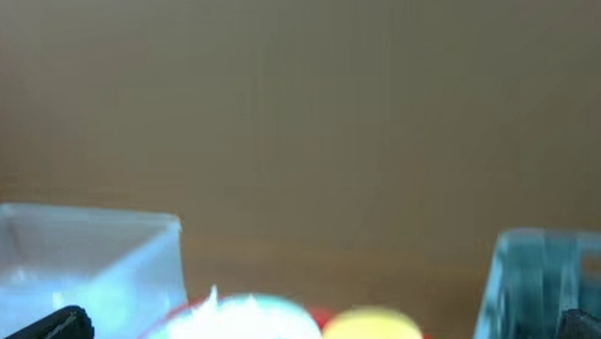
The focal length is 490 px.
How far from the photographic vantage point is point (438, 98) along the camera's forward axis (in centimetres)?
59.6

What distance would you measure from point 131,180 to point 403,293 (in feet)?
1.595

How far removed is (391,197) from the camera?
660 mm

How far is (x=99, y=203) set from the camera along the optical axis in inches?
33.98

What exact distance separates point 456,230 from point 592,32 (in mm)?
288

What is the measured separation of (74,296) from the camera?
1.462 feet

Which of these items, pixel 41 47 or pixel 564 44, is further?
pixel 41 47

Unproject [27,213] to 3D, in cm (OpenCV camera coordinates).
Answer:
(-37.5, 6.0, 68.6)

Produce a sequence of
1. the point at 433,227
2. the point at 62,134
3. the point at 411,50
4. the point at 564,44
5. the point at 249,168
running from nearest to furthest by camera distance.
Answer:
the point at 564,44, the point at 411,50, the point at 433,227, the point at 249,168, the point at 62,134

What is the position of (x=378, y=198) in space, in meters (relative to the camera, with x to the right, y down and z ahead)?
(0.108, 0.040, 0.669)

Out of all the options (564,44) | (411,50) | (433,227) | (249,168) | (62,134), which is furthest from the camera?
(62,134)

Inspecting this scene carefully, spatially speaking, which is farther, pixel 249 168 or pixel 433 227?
pixel 249 168

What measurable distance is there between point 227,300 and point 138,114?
13.33 inches

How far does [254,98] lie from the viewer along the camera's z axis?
0.689 m

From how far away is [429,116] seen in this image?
0.608 m

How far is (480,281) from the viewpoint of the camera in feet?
1.930

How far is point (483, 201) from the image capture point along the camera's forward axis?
615 mm

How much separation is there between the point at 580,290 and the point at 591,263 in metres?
0.031

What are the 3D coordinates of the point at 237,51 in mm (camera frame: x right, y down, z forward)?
(-87, -164, 675)

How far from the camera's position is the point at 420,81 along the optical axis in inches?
23.56

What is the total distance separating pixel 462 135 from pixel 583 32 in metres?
0.177

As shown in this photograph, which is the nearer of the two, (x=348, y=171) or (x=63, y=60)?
(x=348, y=171)

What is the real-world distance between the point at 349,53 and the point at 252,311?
1.099 ft
